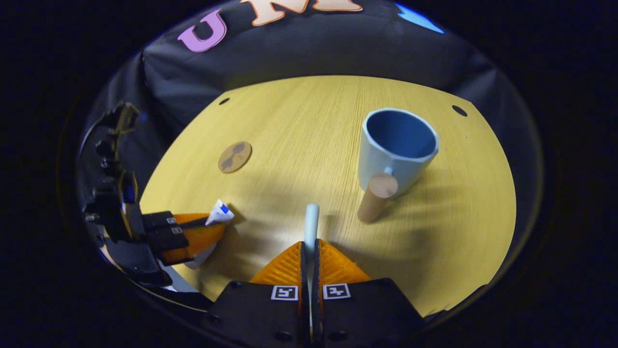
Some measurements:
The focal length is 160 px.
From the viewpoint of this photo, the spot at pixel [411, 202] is 0.180 m away.
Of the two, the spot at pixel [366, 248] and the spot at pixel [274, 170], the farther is the spot at pixel [274, 170].
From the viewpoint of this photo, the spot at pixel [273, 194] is 0.231 m away.
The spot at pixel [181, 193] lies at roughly 0.277 m from the camera.
